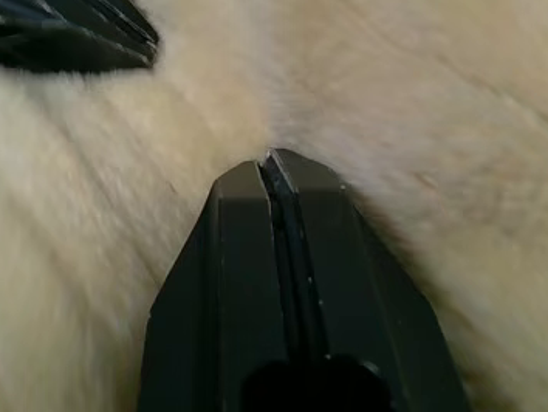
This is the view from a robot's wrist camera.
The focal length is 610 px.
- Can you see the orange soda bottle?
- no
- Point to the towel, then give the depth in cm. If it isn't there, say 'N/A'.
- (417, 48), 9.2 centimetres
